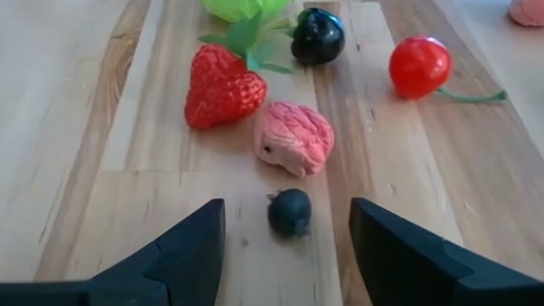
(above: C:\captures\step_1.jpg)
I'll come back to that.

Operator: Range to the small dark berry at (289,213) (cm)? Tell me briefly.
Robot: About 10.7 centimetres.
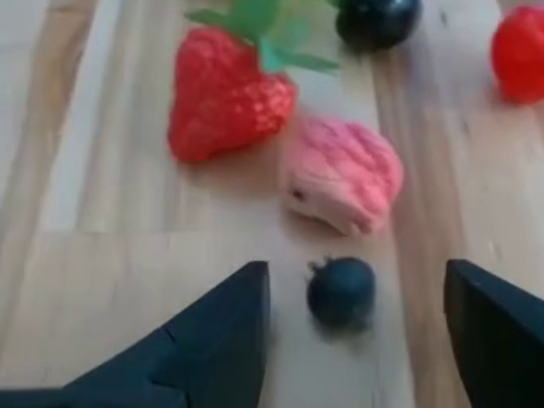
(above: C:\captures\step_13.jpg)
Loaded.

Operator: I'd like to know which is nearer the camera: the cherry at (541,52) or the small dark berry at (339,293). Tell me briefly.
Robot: The small dark berry is closest.
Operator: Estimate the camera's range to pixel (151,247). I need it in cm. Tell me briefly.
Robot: About 12.6 centimetres.
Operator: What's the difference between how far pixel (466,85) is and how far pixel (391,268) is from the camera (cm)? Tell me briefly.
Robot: Pixel (466,85) is 2.6 centimetres farther back.
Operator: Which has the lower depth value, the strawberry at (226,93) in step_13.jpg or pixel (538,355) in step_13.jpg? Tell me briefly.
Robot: Closer: pixel (538,355) in step_13.jpg
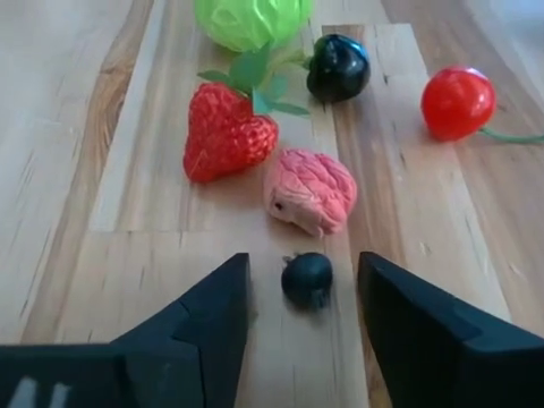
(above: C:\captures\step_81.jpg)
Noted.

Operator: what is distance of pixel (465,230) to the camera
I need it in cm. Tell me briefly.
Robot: Approximately 11.9 centimetres.
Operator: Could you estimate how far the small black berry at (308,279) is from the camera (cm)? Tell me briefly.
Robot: 10.1 centimetres, roughly.
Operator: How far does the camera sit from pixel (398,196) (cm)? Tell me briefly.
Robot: Maybe 12.7 centimetres.
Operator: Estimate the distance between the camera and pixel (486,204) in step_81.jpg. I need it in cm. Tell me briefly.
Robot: 12.4 centimetres from the camera.
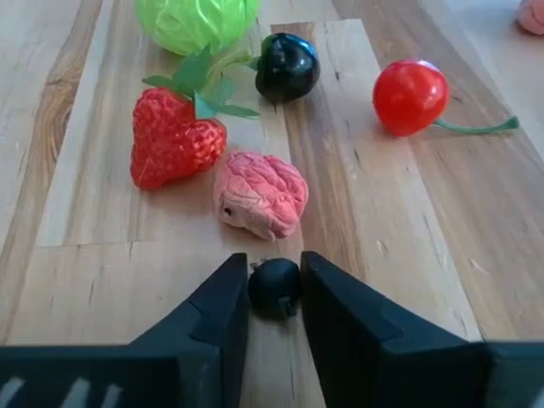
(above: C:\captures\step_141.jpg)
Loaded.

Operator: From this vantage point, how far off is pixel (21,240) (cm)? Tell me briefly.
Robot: Around 11.4 centimetres.
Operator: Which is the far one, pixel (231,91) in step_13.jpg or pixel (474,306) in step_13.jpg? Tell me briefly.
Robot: Pixel (231,91) in step_13.jpg is further.
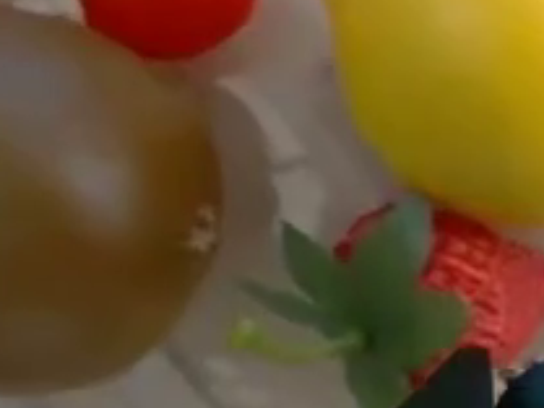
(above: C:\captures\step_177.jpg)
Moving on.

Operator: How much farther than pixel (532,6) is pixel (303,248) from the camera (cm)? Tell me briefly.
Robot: The gap is 5.2 centimetres.
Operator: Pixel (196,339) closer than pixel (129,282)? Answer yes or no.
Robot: no
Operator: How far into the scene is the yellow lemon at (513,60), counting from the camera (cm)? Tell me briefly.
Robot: I'd say 10.0 centimetres.
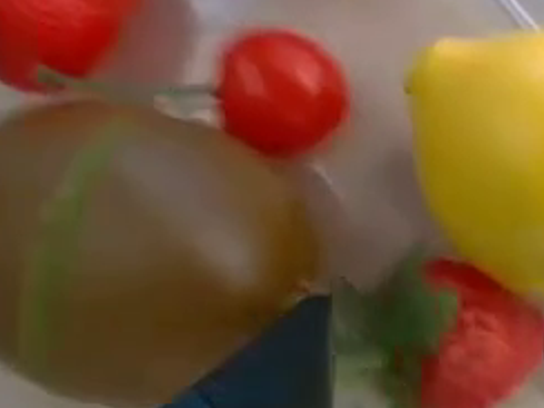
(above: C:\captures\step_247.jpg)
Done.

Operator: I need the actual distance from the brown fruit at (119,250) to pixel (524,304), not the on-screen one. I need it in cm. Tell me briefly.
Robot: They're about 7.0 centimetres apart.
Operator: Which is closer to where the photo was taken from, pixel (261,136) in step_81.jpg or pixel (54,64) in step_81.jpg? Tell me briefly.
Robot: pixel (261,136) in step_81.jpg
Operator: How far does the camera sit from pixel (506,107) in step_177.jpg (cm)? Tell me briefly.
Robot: Roughly 10.2 centimetres from the viewpoint.
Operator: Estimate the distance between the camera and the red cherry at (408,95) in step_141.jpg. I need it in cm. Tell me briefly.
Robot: Somewhere near 12.8 centimetres.
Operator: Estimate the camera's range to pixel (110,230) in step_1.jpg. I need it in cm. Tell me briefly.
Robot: Roughly 11.2 centimetres from the viewpoint.
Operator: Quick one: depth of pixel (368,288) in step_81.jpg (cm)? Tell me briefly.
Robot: It's roughly 9.6 centimetres from the lens.
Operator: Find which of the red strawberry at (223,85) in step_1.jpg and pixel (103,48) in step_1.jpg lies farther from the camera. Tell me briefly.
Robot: Pixel (103,48) in step_1.jpg is more distant.
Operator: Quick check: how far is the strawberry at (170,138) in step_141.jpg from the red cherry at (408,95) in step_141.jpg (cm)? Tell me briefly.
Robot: 8.0 centimetres
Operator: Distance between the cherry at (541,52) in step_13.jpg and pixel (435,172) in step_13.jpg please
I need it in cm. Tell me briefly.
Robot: roughly 4.1 centimetres
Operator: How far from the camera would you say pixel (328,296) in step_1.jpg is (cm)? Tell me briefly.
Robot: About 10.3 centimetres.
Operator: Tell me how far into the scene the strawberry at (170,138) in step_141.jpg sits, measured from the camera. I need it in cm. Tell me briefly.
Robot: Approximately 11.0 centimetres.
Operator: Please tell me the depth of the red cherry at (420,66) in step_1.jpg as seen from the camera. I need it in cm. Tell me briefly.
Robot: I'd say 13.8 centimetres.
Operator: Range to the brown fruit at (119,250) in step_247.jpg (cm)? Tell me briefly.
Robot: The depth is 11.6 centimetres.
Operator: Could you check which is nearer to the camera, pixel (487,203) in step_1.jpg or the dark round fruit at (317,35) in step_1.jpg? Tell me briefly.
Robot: Pixel (487,203) in step_1.jpg is closer to the camera.
